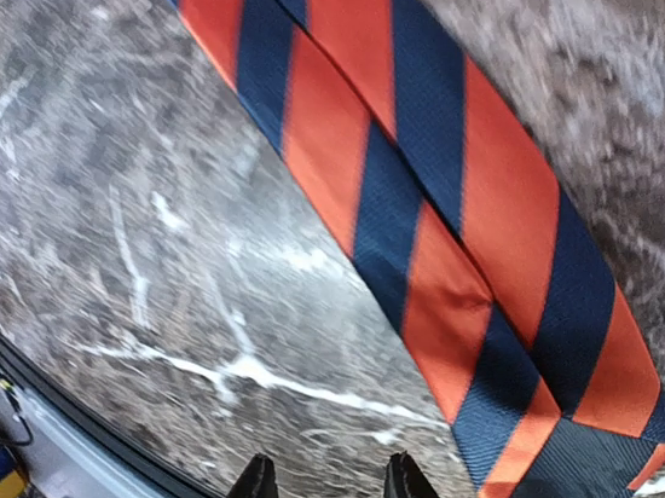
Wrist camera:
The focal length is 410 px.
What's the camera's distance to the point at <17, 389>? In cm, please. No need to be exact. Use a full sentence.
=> The range from the camera to the point at <17, 389> is 37 cm.
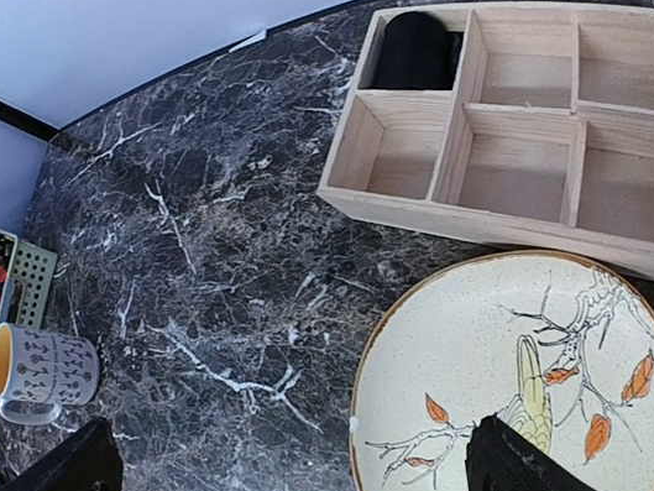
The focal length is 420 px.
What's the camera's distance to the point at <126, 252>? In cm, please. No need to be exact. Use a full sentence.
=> The range from the camera to the point at <126, 252> is 47 cm.
